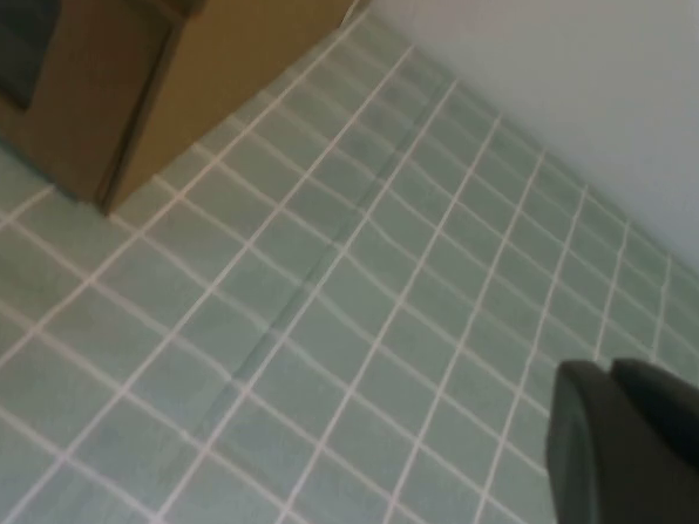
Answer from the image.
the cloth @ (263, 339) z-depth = 14.7 in.
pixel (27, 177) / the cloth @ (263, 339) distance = 5.7 in.
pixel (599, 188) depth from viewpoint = 24.2 in.
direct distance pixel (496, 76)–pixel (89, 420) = 17.0 in.
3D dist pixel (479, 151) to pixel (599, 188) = 4.9 in.
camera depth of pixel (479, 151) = 22.2 in.
